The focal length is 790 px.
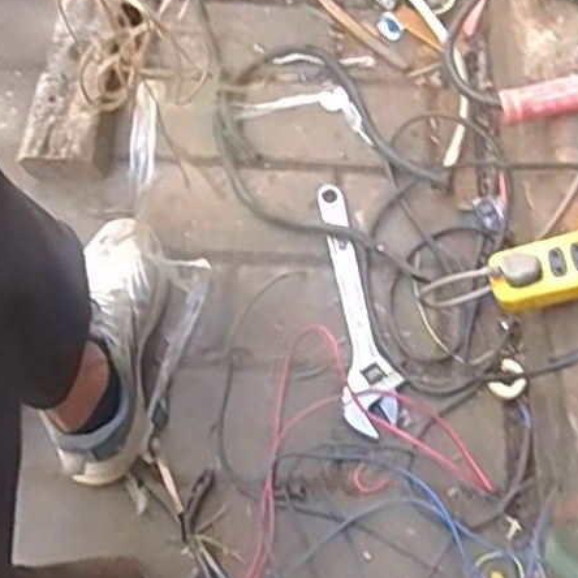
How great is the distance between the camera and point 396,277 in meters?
0.933

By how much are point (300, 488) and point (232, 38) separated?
1.892ft

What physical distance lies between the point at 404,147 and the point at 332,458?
38.7 cm

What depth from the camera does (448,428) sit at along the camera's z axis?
34.71 inches

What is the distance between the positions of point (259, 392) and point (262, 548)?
0.514 feet

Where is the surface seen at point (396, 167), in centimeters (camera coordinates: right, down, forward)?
(13.4, -15.2, 97.4)

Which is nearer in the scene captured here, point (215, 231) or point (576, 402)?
point (576, 402)

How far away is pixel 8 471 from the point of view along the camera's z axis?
1.640 ft

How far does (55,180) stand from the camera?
1.001 meters

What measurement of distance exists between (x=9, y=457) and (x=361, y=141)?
24.22 inches

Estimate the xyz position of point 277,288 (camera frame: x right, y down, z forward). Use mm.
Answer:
(-12, -2, 923)

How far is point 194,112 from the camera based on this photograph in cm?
99.2

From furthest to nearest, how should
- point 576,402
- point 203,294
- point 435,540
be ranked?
point 203,294, point 435,540, point 576,402

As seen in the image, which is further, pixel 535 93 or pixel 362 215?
pixel 362 215

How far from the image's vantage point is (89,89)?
0.962m

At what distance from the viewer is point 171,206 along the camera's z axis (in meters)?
0.972

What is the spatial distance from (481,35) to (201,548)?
0.711 m

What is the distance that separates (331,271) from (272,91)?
0.869 feet

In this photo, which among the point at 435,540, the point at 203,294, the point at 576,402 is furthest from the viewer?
the point at 203,294

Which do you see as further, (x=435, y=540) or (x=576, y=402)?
(x=435, y=540)

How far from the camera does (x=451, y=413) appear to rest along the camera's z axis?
2.926 ft

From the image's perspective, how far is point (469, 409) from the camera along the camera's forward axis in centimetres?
89.3

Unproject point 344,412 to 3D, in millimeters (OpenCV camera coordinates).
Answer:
(61, 130, 878)
